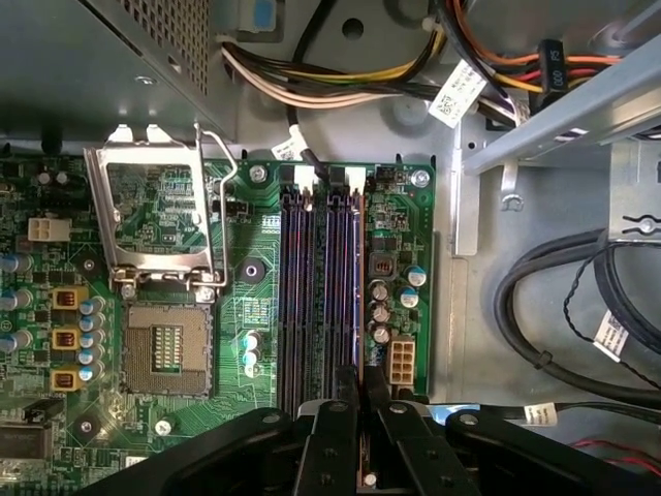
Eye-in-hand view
**Question:** Not the pixel distance, the real one: how far is the spot at pixel (211, 372) from the spot at pixel (644, 244)?
[A] 7 in
[B] 4 in
**Answer:** A

**Question:** Compare the spot at pixel (31, 64) with the spot at pixel (336, 270): which one is closer to the camera?
[A] the spot at pixel (336, 270)
[B] the spot at pixel (31, 64)
**Answer:** B

**Question:** which of the spot at pixel (644, 244) and the spot at pixel (211, 372) does the camera see from farther away
[A] the spot at pixel (211, 372)
[B] the spot at pixel (644, 244)
**Answer:** A

**Question:** The spot at pixel (98, 407) is how far from the camera?
[A] 7 in
[B] 4 in
**Answer:** A

**Question:** Determine the distance from the spot at pixel (91, 279) to the spot at pixel (98, 407).
**Answer:** 2 in

**Question:** Can you measure the spot at pixel (31, 64) to the spot at pixel (345, 352)?
[A] 6 in
[B] 3 in
[C] 9 in
[D] 16 in
**Answer:** A

